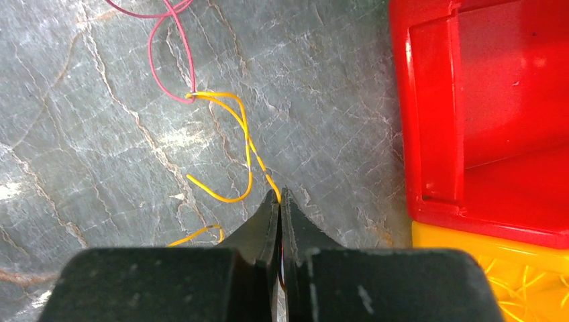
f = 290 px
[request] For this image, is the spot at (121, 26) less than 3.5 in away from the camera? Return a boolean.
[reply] False
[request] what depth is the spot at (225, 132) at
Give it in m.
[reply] 0.171 m
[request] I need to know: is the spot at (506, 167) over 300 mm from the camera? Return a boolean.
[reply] False
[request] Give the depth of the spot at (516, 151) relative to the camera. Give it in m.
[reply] 0.195 m
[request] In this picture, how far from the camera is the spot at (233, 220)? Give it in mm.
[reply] 186 mm
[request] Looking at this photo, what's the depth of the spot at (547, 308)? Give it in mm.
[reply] 210 mm
